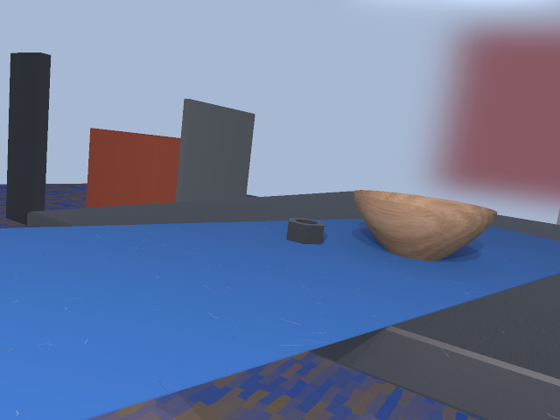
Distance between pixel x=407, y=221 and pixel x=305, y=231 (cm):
8.6
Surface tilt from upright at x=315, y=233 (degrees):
0
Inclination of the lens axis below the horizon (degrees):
8
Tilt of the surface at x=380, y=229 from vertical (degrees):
41
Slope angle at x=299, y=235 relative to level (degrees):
90
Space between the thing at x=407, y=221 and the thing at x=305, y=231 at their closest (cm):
3.3
